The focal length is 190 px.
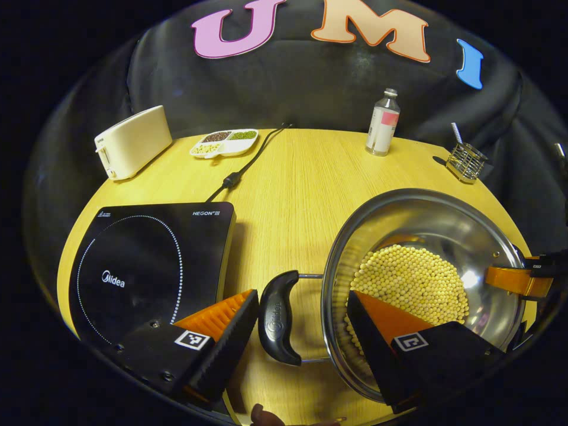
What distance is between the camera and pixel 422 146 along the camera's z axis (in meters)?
0.437

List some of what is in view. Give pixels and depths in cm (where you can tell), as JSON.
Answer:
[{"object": "wire holder", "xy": [465, 163]}, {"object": "wooden table", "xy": [287, 196], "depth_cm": 28.1}, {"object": "white toaster", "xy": [133, 142]}, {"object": "bottle", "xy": [383, 120], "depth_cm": 31.0}, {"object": "black induction cooktop", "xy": [151, 260], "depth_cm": 14.9}, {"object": "steel pot", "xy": [429, 236], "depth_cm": 17.9}]

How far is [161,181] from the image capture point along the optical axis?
340mm

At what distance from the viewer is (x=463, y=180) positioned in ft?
0.989

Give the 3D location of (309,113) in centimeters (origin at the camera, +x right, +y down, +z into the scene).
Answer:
(6.3, -32.4, 46.8)

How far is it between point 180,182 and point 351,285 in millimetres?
346

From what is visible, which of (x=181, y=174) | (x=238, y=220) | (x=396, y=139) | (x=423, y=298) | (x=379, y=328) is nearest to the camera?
(x=379, y=328)

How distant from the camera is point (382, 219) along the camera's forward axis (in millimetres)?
169

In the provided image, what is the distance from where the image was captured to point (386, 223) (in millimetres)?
174

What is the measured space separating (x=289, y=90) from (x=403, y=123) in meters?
0.362

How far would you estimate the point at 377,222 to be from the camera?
0.550ft

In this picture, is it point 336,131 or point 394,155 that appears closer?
point 394,155

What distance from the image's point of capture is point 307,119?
48.6cm

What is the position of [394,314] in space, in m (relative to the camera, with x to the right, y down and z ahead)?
(0.068, 0.073, 0.087)

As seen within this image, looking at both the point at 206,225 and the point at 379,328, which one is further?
the point at 206,225

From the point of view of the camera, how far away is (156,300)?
121 mm

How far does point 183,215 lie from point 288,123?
44.9 cm

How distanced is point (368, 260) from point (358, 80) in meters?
0.506
